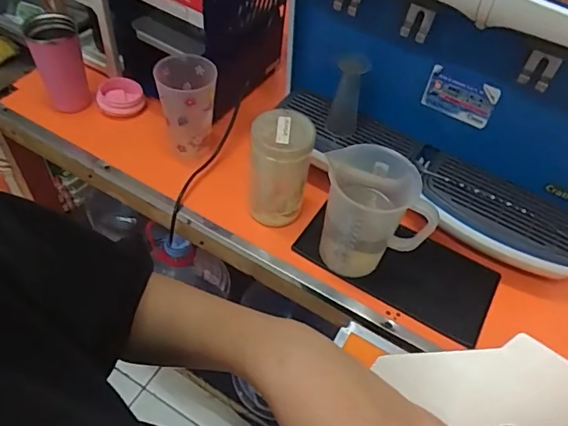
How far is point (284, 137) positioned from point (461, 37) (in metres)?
0.265

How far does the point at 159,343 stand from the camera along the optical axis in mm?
343

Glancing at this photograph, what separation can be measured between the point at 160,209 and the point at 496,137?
546 mm

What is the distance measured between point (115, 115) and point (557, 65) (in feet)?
2.310

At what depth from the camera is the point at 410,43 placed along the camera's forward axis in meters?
0.679

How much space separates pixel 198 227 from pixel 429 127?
1.334 feet

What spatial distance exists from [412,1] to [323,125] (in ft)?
0.799

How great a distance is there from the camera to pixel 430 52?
67.4cm

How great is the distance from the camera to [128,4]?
32.28 inches

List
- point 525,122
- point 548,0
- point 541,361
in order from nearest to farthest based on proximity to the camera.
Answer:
point 541,361
point 548,0
point 525,122

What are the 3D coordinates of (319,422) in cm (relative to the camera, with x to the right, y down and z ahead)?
(1.9, 11.2, 25.6)

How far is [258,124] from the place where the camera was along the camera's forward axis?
0.670 metres

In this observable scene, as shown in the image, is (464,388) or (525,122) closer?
(464,388)

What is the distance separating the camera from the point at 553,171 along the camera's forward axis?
73.1 cm

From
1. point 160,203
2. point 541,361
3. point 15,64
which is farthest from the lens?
point 15,64

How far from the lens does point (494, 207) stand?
0.723m

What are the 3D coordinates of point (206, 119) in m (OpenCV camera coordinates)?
(-0.124, -0.150, 0.771)

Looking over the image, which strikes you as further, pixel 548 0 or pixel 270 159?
pixel 270 159

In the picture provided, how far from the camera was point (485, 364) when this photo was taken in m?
0.289

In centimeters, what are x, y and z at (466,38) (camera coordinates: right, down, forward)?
(23.8, -22.7, 62.6)

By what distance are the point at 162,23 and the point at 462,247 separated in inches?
24.26

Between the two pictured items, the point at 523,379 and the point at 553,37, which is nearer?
the point at 523,379

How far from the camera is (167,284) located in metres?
0.382
